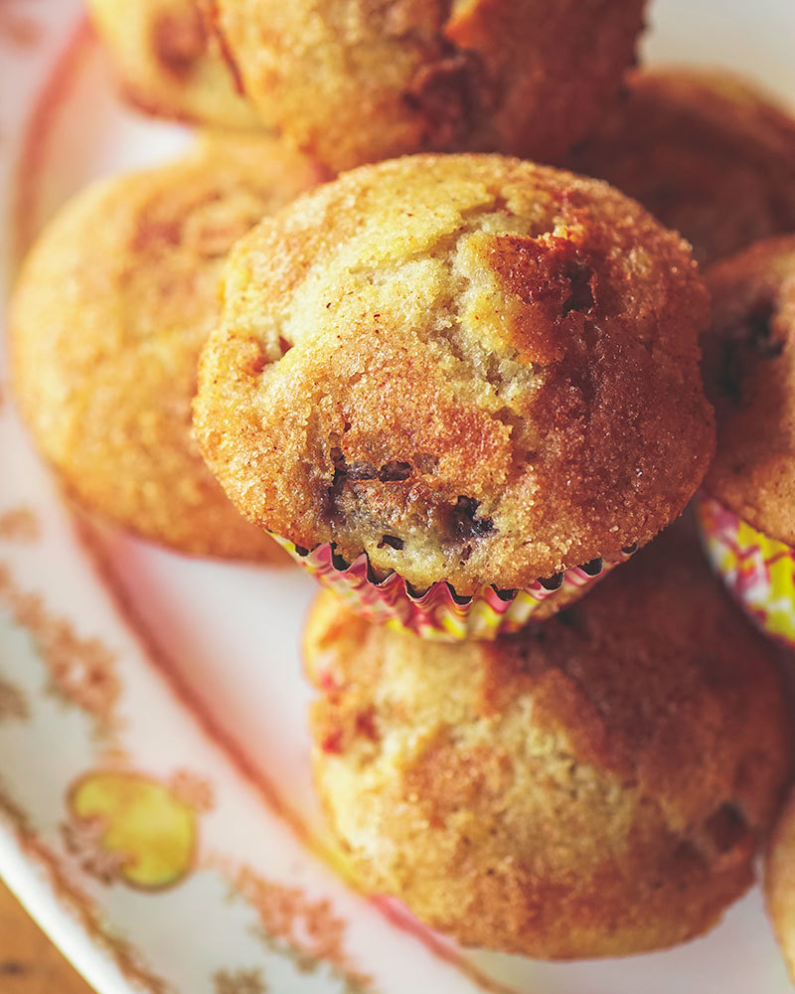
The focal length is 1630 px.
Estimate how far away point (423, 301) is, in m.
0.21
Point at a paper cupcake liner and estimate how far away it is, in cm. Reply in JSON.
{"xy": [443, 597], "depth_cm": 22.6}
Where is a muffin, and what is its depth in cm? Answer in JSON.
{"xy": [460, 386], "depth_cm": 21.0}
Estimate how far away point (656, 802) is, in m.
0.25
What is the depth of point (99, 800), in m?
0.28
